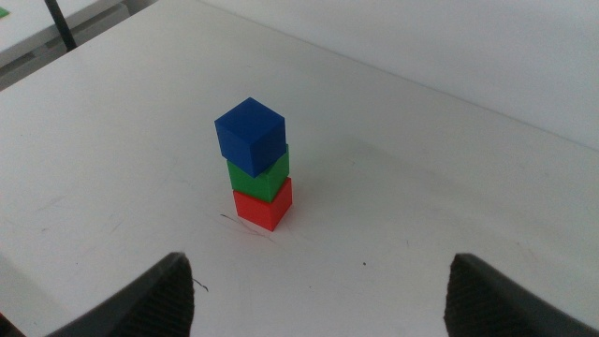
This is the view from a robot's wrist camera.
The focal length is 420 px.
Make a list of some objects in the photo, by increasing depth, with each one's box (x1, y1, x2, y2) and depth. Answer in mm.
1. blue cube: [214, 97, 286, 178]; 402 mm
2. green cube: [227, 145, 289, 202]; 456 mm
3. red cube: [233, 178, 292, 231]; 493 mm

